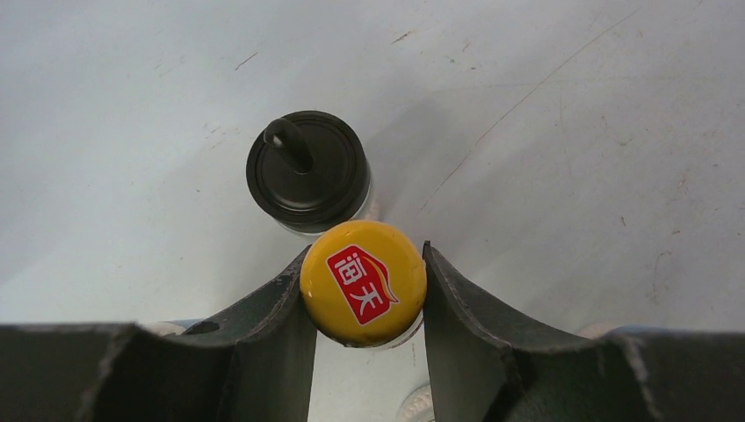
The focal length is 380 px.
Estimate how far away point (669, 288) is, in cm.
26.6
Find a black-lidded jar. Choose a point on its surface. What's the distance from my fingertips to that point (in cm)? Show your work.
Where the fingertips would meet: at (371, 254), depth ≈ 14.9 cm
Black-lidded jar: at (308, 178), depth ≈ 18.7 cm
Forward = object depth − fingertip depth = 18.7 − 14.9 = 3.8 cm
Right of the fingertips ≈ -3.1 cm
Down from the fingertips ≈ -3.3 cm
Straight-line distance = √(forward² + right² + down²) = √(3.8² + (-3.1)² + (-3.3)²) = 5.9 cm
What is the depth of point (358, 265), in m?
0.10
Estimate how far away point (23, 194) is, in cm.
32.3
